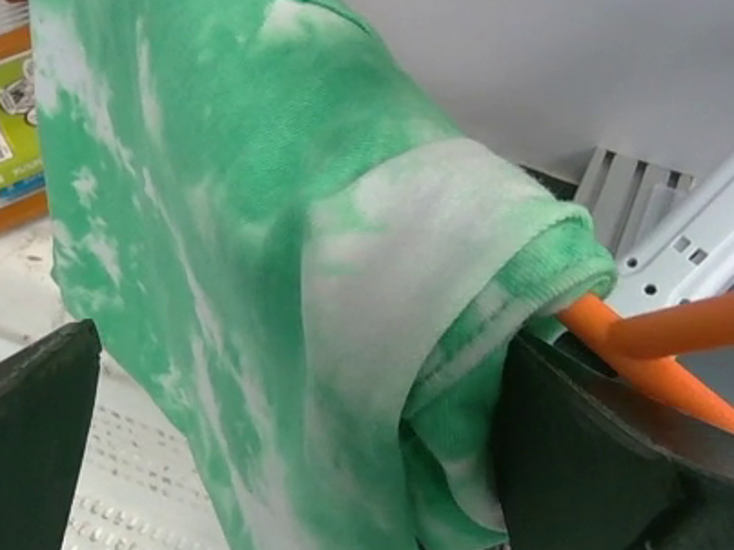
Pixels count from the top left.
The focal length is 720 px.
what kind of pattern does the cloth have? green and white tie-dye
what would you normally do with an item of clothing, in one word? wear
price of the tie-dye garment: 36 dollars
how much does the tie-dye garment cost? it costs 36 dollars.
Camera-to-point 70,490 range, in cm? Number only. 12.7
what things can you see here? there's a green and white piece of fabric, an orange plastic rod-like object, dark gripper fingers, a white surface with small holes or bumps, and part of a colorful package.
